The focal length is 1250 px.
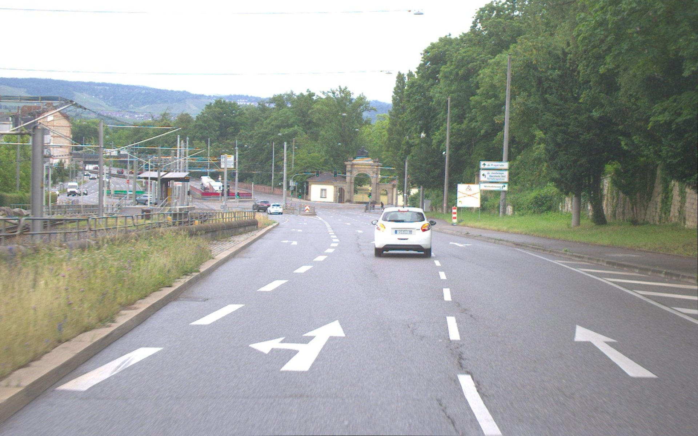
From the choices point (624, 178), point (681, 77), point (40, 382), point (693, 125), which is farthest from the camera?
point (624, 178)

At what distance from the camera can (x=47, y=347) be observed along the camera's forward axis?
11290mm

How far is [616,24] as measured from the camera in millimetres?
35037

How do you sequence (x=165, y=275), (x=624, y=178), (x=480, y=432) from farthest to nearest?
(x=624, y=178)
(x=165, y=275)
(x=480, y=432)

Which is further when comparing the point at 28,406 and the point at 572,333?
the point at 572,333

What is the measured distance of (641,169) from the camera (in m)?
53.7

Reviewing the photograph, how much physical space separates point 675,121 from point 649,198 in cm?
2302

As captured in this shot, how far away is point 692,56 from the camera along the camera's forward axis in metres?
37.9

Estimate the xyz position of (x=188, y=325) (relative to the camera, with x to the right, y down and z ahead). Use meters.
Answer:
(-2.10, 1.47, 16.51)

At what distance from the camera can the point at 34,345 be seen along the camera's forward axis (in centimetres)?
1142

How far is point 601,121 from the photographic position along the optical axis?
5262 cm

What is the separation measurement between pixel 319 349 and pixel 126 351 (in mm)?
2049

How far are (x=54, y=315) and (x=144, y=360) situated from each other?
3.29 ft

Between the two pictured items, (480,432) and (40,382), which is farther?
(40,382)

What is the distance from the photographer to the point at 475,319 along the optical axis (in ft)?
56.9

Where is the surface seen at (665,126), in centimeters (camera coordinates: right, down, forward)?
(976, -266, 3817)

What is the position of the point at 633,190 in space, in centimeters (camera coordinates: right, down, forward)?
(1250, -102, 5419)

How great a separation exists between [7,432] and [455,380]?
4.32m

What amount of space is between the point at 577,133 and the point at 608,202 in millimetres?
5480

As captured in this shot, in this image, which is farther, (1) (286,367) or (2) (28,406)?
(1) (286,367)

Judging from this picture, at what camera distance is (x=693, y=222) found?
166 feet

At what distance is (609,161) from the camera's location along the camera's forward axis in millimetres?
53817

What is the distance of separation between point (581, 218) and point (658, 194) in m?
11.6
